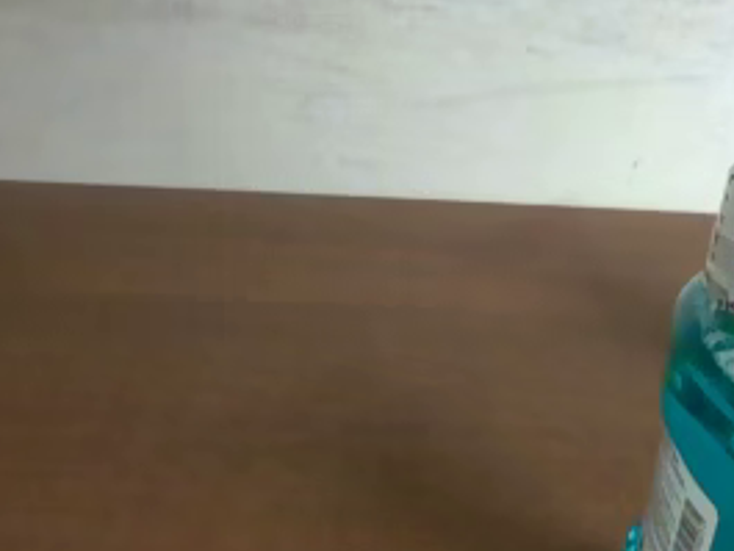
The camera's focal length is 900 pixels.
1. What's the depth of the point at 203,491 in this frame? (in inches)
About 14 inches
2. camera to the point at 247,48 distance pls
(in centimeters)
About 60 centimeters
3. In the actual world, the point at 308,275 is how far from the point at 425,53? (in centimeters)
About 17 centimeters
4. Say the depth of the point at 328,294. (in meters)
About 0.51 meters
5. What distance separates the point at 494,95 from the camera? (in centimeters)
About 60 centimeters
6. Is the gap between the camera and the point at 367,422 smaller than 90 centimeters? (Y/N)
Y
